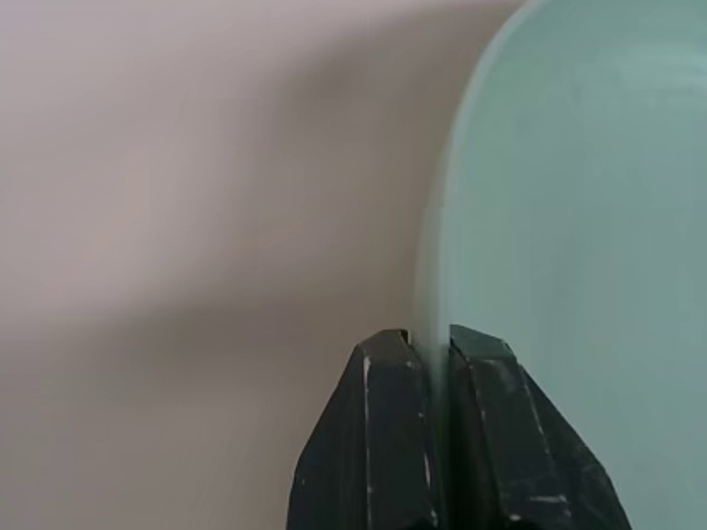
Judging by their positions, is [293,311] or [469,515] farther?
[293,311]

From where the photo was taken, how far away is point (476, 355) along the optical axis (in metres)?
0.081

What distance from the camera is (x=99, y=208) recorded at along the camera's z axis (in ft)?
0.387

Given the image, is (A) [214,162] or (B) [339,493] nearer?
(B) [339,493]

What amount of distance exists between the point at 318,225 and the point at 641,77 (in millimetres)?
82

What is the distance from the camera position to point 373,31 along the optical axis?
0.142 meters

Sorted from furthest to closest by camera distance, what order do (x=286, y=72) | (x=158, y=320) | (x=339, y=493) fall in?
1. (x=286, y=72)
2. (x=158, y=320)
3. (x=339, y=493)

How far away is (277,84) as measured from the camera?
13.4 centimetres

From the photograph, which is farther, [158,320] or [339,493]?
[158,320]

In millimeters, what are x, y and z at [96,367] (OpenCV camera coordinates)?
(-41, 17, 107)

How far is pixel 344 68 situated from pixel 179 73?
0.032 meters

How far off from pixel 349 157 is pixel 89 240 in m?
0.049

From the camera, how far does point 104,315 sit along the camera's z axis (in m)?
0.111

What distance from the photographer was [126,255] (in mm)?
115

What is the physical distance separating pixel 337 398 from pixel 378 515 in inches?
0.66

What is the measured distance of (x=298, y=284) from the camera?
117mm

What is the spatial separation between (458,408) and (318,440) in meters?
0.017

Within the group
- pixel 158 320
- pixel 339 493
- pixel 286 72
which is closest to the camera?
pixel 339 493

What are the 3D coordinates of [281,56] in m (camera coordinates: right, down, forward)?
(-0.014, -0.042, 0.137)

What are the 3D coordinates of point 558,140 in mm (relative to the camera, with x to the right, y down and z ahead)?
(42, -25, 137)

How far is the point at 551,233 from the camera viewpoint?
0.423 ft

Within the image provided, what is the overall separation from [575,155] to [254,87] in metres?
0.066

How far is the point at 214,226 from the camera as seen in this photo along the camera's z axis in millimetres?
120
